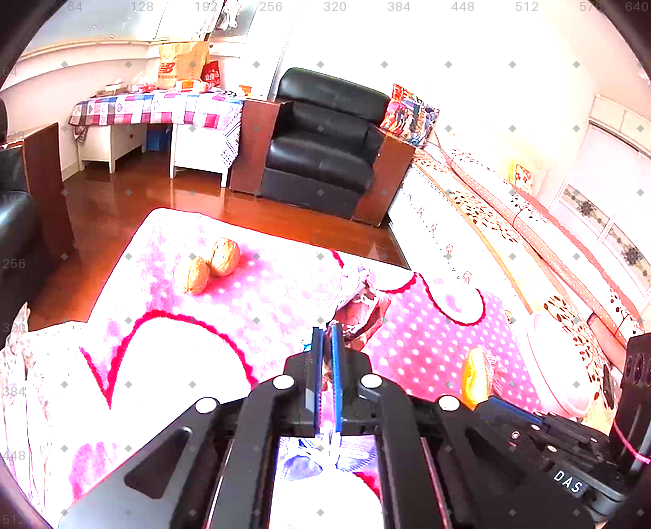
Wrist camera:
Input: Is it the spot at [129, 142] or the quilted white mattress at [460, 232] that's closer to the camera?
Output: The quilted white mattress at [460, 232].
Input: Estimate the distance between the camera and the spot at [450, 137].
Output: About 1330 mm.
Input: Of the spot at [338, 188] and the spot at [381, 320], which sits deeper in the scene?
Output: The spot at [338, 188].
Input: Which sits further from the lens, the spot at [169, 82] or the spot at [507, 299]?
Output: The spot at [169, 82].
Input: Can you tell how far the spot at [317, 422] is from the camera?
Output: About 66 mm.
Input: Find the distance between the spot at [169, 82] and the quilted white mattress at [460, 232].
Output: About 1812 mm.
